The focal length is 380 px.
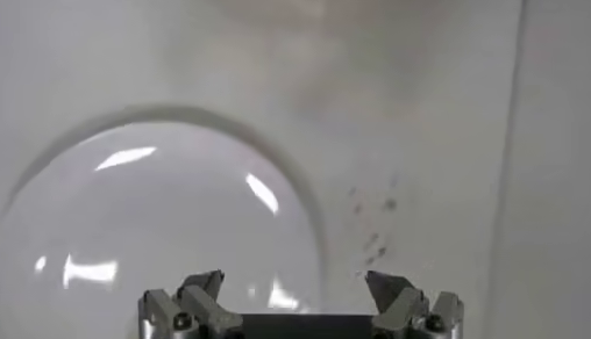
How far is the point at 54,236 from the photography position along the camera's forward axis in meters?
0.352

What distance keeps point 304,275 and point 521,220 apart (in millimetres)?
267

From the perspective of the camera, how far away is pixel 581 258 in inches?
15.00

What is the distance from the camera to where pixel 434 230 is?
0.465m

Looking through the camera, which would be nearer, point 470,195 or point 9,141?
point 9,141

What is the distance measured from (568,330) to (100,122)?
0.512 meters

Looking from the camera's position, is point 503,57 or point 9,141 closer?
point 9,141

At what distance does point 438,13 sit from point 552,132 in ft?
0.633

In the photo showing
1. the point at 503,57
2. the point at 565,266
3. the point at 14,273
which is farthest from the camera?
the point at 503,57

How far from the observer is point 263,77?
1.397ft

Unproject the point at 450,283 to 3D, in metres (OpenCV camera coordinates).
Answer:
(0.188, 0.140, 0.464)

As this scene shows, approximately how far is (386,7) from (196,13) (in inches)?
8.83

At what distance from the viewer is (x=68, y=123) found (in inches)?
14.65

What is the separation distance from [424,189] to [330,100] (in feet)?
0.510

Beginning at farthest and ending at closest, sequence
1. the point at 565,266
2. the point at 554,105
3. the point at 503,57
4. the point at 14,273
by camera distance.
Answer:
the point at 503,57 > the point at 554,105 > the point at 565,266 > the point at 14,273

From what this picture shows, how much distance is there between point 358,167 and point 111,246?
0.281 meters

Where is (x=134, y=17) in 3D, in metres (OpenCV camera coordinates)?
(-0.169, -0.158, 0.396)

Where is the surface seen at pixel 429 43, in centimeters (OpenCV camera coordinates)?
(16.3, -15.3, 47.8)

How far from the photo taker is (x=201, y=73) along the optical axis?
0.409 m

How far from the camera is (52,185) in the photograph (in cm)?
34.7

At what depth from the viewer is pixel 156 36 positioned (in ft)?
1.313

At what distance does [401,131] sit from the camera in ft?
1.516

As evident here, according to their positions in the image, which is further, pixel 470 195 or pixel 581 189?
pixel 470 195
